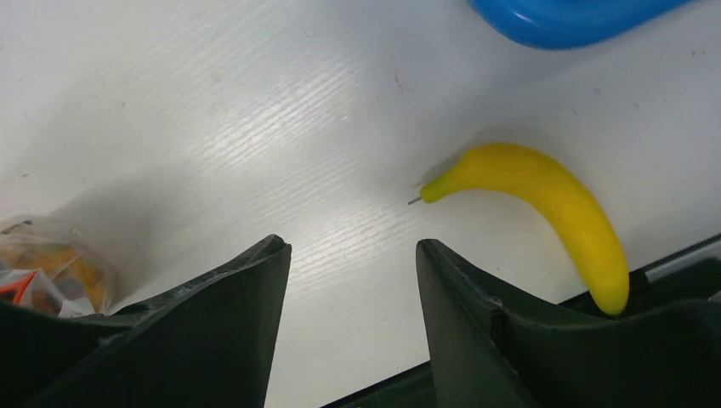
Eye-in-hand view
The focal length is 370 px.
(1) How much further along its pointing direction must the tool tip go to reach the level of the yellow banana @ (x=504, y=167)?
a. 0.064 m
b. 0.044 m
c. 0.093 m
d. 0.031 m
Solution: c
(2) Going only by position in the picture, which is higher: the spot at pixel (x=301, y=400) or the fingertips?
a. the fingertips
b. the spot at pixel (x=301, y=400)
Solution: a
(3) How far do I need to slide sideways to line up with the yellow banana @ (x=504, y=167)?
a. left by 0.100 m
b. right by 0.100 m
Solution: b
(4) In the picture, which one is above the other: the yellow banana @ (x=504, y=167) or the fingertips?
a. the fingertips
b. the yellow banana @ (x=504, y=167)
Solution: b
